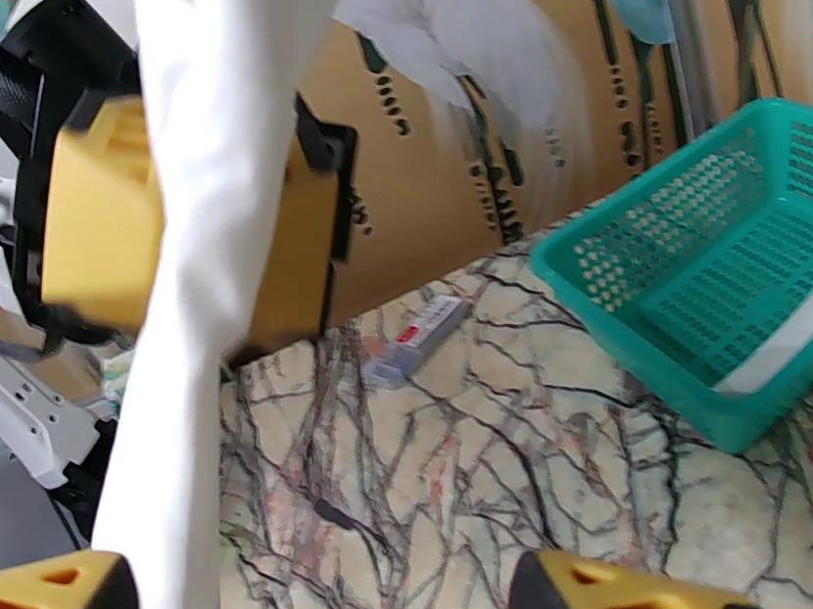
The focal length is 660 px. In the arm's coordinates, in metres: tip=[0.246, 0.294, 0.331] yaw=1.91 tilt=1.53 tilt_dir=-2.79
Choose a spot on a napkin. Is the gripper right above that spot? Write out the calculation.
Napkin: at (225, 96)
Spot straight below the gripper: below the picture
Offset right in the picture ≈ 0.006 m
Offset up in the picture ≈ 0.029 m
Picture right, in the arm's axes = (cos(yaw), sin(yaw)) = (cos(1.91), sin(1.91)) = (-0.333, 0.943)
Picture up, in the arm's axes = (-sin(yaw), cos(yaw)) = (-0.943, -0.333)
Move = offset right · picture right + offset up · picture up = 0.006 · (-0.333, 0.943) + 0.029 · (-0.943, -0.333) = (-0.029, -0.004) m
Target = tip + move = (0.246, 0.294) + (-0.029, -0.004) = (0.217, 0.290) m
Distance to move = √((-0.029)² + (-0.004)²) = 0.029 m
Lined up (within 0.02 m)? 0.029 ≥ 0.02, so no
